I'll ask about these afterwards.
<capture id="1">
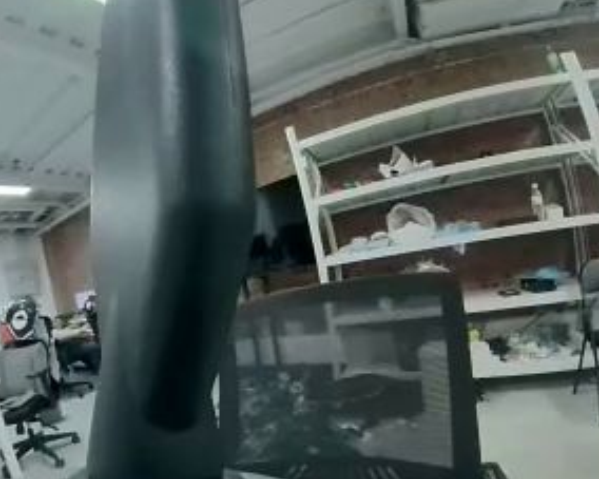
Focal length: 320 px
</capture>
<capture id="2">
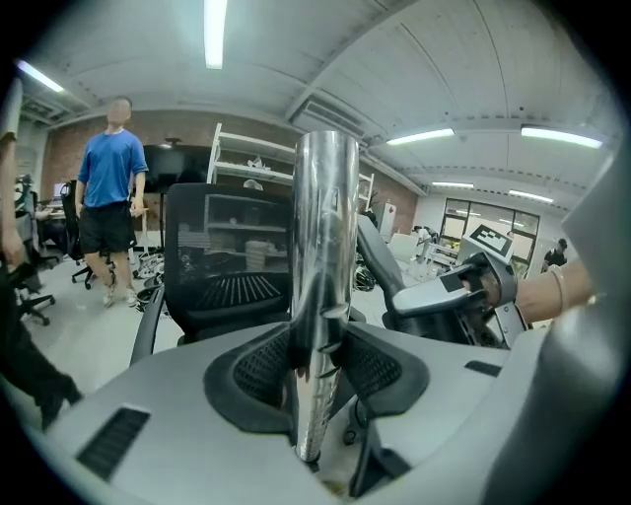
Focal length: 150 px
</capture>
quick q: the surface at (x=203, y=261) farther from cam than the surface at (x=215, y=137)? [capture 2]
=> no
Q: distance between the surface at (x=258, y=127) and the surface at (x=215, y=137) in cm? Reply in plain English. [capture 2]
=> ~121 centimetres
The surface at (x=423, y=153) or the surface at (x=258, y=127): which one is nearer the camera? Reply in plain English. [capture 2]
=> Pretty sure it's the surface at (x=258, y=127).
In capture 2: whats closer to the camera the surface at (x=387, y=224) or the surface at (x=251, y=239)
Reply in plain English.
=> The surface at (x=251, y=239), I think.
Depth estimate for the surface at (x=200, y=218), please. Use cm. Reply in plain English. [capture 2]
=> Around 44 centimetres.
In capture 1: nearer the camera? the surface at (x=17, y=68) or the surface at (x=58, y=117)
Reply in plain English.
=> The closer one is the surface at (x=17, y=68).
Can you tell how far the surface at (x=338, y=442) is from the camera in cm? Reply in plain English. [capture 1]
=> Depth: 57 centimetres.
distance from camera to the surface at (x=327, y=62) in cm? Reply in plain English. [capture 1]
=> Estimated at 333 centimetres.
